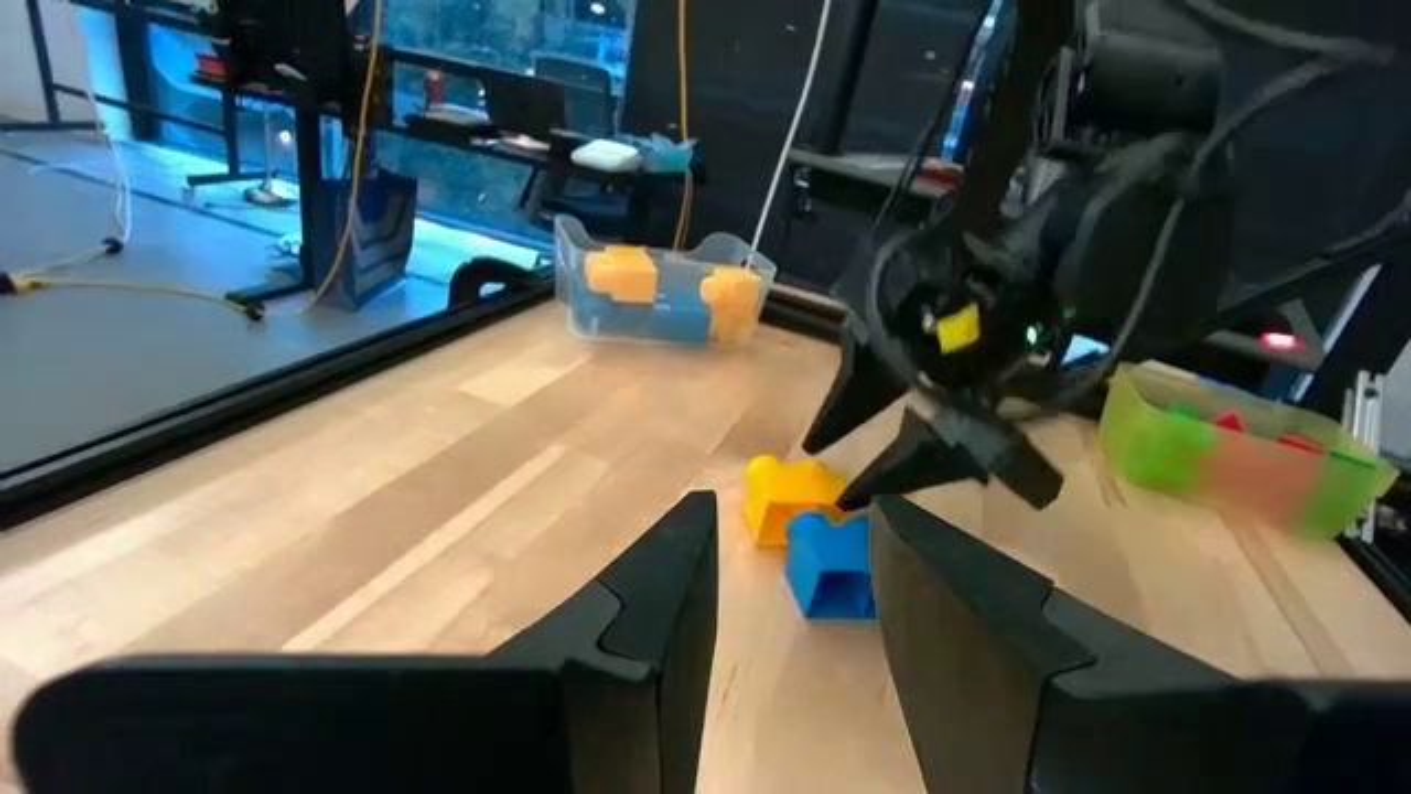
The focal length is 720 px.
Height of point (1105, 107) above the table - 25.9 cm
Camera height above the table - 24.5 cm
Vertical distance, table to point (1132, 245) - 21.1 cm
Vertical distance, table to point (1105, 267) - 20.1 cm
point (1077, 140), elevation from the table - 24.3 cm
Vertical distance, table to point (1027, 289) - 17.4 cm
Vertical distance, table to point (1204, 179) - 24.0 cm
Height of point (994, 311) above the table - 15.9 cm
